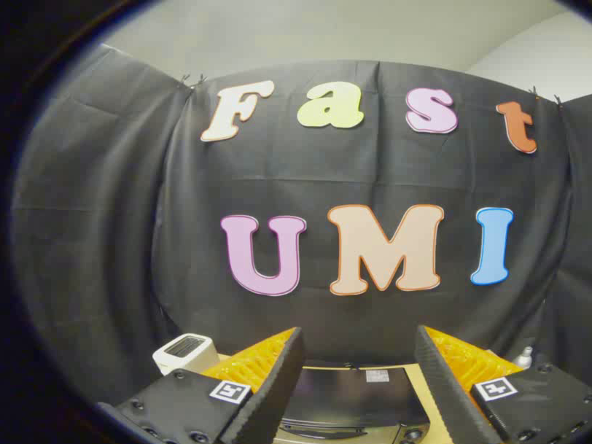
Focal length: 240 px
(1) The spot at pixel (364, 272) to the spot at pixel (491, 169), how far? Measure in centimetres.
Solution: 60.6 centimetres
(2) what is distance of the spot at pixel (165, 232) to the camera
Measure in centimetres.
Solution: 85.9 centimetres
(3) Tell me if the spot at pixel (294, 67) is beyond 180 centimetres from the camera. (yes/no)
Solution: no
